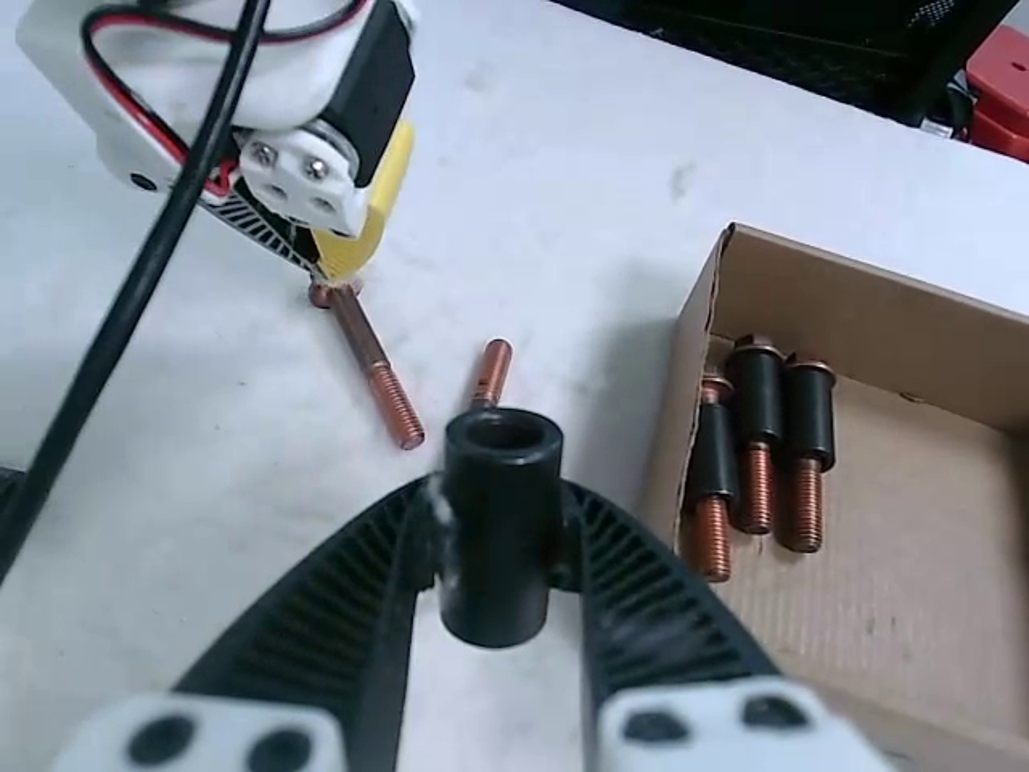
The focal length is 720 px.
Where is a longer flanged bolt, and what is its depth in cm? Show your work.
Pixel: (809, 378)
Edges: (806, 552), (810, 359)
Size in the image = sqrt((810 - 806)^2 + (552 - 359)^2) = 193 px
True size: about 6.8 cm
Distance from the camera = focal length * true size / size in the image = 720 * 6.8 / 193 = 25.4 cm
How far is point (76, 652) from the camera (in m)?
0.18
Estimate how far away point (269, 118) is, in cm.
13.2
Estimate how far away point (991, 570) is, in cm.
24.4
